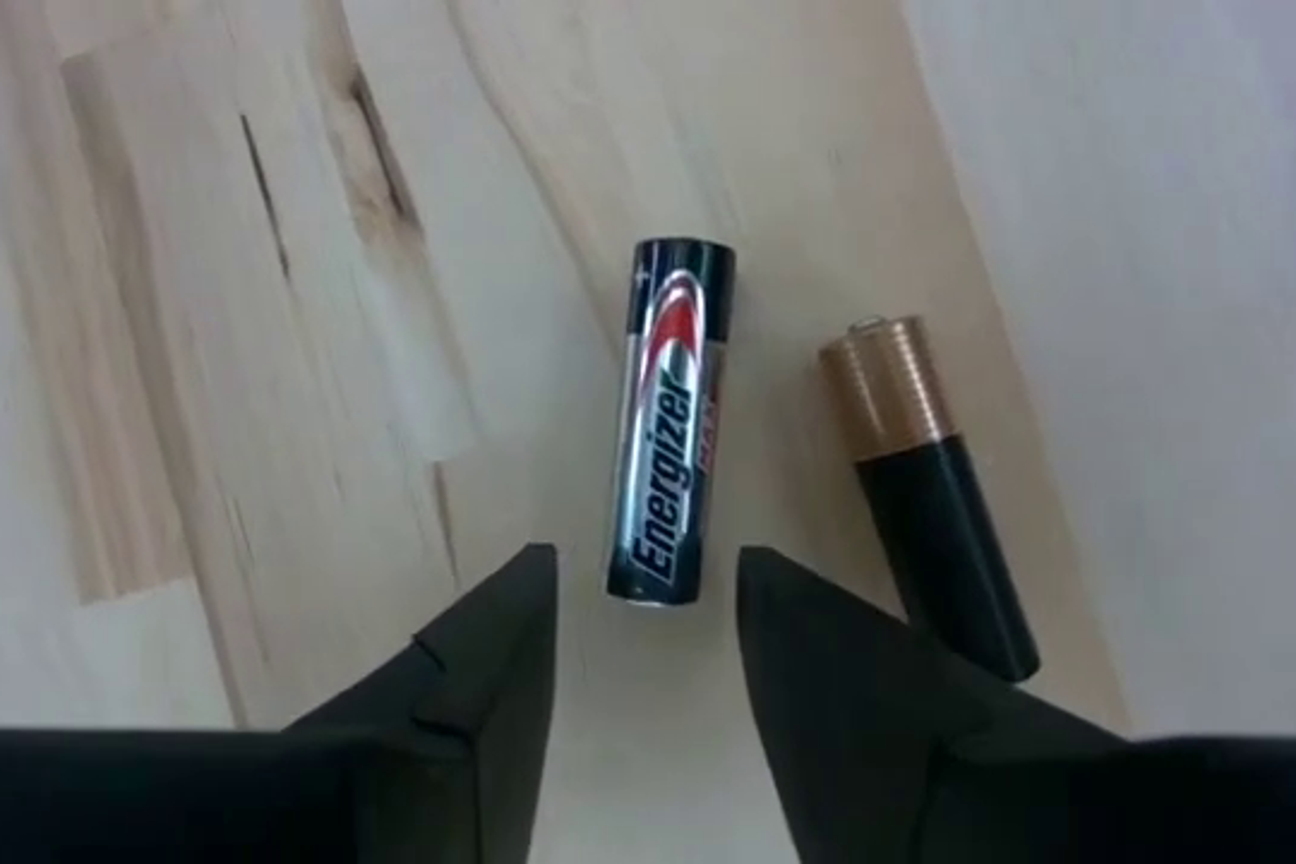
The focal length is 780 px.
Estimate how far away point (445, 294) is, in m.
0.121
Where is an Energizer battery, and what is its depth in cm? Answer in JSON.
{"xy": [682, 267], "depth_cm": 10.3}
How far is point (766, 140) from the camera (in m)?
0.113
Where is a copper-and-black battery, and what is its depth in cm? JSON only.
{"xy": [908, 447], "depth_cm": 10.0}
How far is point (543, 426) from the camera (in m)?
0.119
